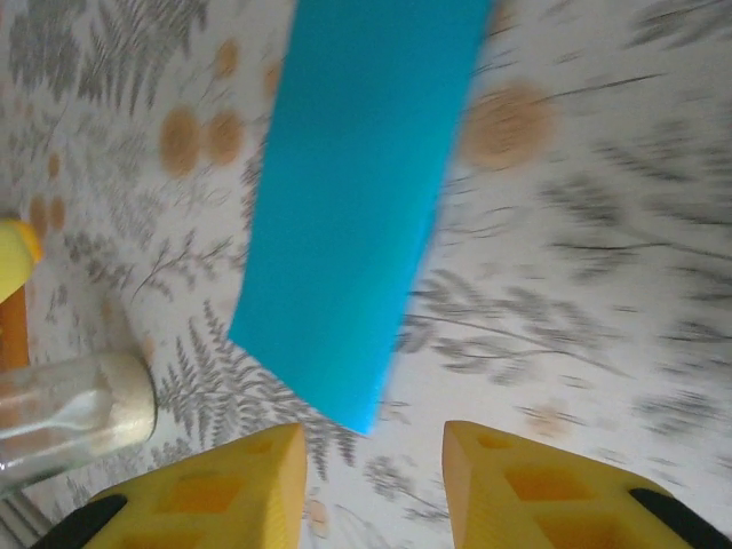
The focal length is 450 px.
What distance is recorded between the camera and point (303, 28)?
0.642 feet

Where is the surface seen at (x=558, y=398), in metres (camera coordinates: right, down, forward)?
(0.061, 0.040, 0.142)

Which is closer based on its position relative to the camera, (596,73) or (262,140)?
(596,73)

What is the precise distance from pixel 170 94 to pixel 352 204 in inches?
5.91

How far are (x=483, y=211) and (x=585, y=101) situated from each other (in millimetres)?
45

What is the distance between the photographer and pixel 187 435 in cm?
26.6

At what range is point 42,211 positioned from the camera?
1.226 ft

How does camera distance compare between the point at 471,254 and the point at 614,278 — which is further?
the point at 471,254

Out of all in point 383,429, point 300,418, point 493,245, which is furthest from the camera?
point 300,418

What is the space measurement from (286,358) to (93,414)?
0.137 meters

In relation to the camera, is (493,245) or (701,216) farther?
(493,245)

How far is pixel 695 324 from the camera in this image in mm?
121

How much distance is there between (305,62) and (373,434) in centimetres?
16.3

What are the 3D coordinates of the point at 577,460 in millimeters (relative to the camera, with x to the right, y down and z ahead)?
(34, 30, 72)

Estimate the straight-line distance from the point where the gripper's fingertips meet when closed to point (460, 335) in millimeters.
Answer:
76

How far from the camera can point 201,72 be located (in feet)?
0.785

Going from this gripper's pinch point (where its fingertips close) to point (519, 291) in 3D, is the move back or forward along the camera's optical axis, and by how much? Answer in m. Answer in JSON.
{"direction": "forward", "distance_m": 0.055}

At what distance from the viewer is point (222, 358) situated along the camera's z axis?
0.242m

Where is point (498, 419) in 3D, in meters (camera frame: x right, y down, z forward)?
(0.045, 0.050, 0.155)

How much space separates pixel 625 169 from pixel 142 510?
0.459 ft

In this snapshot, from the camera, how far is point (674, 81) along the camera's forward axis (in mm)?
121

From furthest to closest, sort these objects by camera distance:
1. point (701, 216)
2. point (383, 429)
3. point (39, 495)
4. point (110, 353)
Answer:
point (39, 495) > point (110, 353) > point (383, 429) > point (701, 216)

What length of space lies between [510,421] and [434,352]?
3.5 centimetres

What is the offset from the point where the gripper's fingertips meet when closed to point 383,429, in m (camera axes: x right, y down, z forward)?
(0.005, 0.028, 0.089)

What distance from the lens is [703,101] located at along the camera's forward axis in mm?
117

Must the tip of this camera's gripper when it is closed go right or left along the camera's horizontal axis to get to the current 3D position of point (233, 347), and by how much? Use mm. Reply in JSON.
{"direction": "left", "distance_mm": 73}

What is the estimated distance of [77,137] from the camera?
0.330m
